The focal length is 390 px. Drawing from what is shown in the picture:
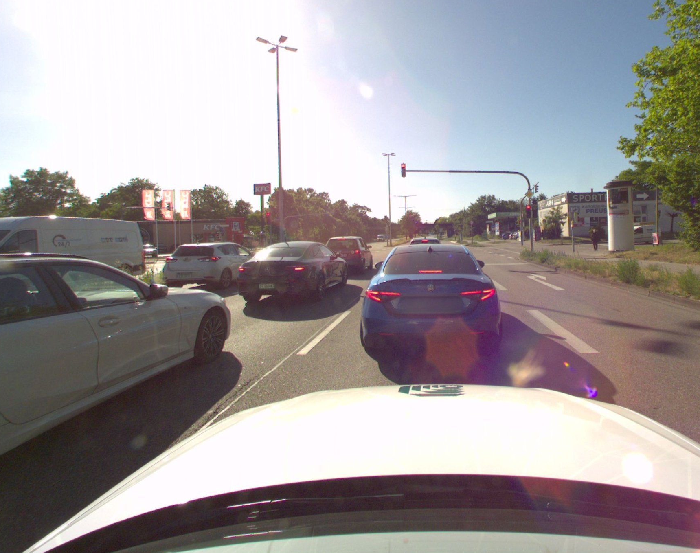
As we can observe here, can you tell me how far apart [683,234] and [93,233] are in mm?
23126

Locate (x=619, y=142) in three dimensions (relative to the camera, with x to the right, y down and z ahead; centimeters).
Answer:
(1718, -836, 2169)

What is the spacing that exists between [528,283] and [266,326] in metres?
8.25

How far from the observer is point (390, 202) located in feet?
200

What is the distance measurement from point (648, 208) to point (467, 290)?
58.8 m

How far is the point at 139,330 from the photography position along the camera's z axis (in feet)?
13.7

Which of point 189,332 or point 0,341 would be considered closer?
point 0,341

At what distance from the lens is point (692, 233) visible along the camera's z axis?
1367cm

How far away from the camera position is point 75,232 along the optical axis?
15.4 m

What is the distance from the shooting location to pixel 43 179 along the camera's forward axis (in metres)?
86.4

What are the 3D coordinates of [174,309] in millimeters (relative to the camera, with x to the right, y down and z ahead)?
(-1809, 316, 4766)

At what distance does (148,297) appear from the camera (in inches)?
180

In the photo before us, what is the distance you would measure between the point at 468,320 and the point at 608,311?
4511 millimetres

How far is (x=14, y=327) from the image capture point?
3.22 metres

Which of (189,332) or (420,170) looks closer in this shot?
(189,332)

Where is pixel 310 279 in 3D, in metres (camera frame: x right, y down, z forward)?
(-0.79, 0.04, 9.26)

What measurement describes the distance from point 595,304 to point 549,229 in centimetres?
4774

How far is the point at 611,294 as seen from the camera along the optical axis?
9.09 metres

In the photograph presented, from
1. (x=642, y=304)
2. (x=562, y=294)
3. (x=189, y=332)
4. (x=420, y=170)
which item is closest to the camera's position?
(x=189, y=332)

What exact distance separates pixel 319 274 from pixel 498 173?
17.4 m

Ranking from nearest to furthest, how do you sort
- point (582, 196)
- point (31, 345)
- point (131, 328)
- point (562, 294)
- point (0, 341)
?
1. point (0, 341)
2. point (31, 345)
3. point (131, 328)
4. point (562, 294)
5. point (582, 196)

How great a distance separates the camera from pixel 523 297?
358 inches

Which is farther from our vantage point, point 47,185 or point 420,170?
point 47,185
